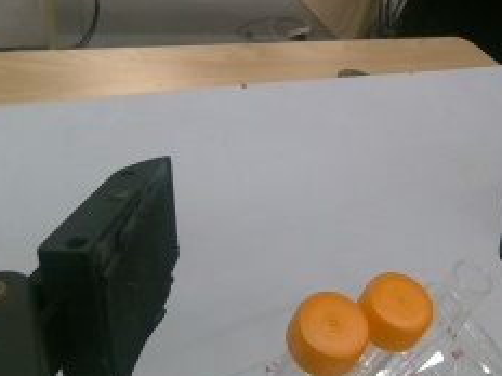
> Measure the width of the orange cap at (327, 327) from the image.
0.020 m
